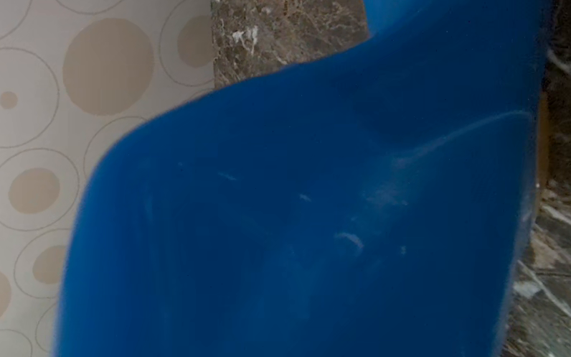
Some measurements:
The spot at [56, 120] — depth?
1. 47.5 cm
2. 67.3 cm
1
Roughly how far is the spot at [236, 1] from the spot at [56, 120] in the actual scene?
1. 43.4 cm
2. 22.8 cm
2
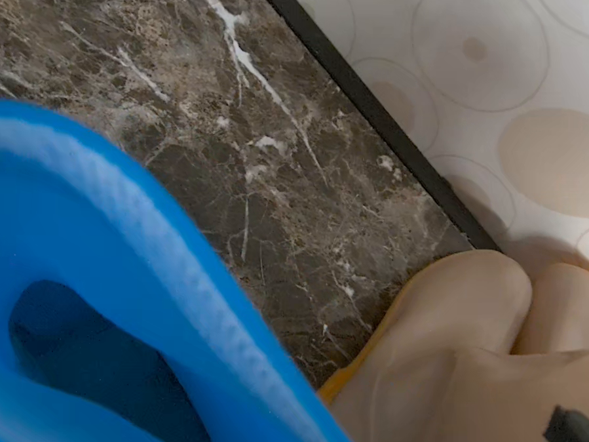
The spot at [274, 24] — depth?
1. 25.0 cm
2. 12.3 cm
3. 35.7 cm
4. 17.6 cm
3
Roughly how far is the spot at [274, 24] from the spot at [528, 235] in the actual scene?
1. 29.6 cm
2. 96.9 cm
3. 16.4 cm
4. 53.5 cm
1
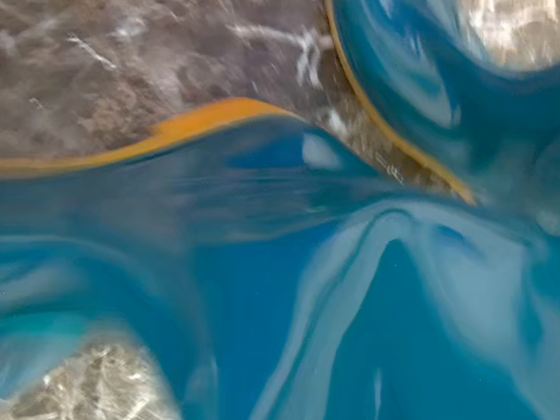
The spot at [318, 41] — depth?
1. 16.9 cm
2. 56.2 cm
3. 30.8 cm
3
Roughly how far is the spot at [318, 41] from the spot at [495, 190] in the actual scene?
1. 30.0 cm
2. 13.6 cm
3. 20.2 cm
2
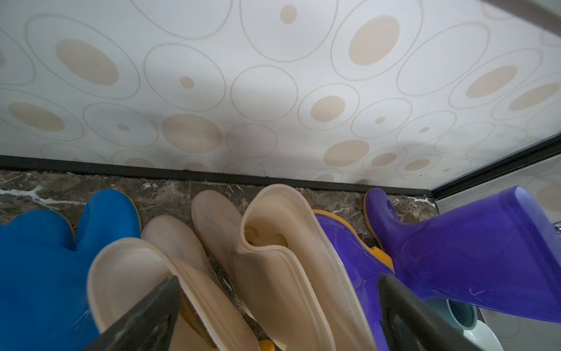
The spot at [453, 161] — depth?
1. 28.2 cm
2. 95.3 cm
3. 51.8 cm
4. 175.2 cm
3
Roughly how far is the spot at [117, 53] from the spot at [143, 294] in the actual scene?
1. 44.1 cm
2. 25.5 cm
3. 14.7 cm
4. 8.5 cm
2
